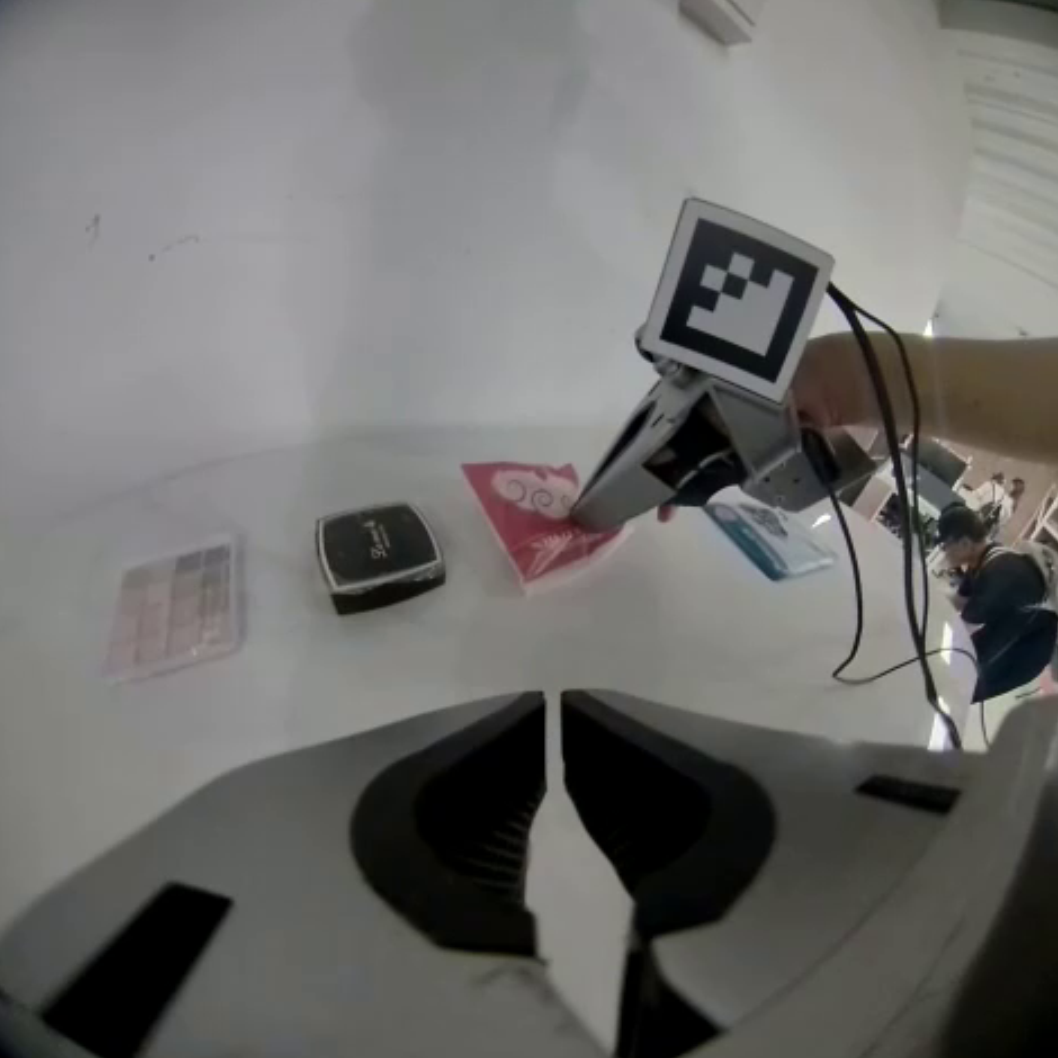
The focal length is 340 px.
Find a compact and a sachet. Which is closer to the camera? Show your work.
Compact: at (381, 554), depth ≈ 17.9 cm
Sachet: at (530, 525), depth ≈ 21.8 cm
Compare the depths: 17.9 < 21.8
Closer: compact
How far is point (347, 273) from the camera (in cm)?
21.6
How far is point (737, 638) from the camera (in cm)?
20.7
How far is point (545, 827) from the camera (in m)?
0.11
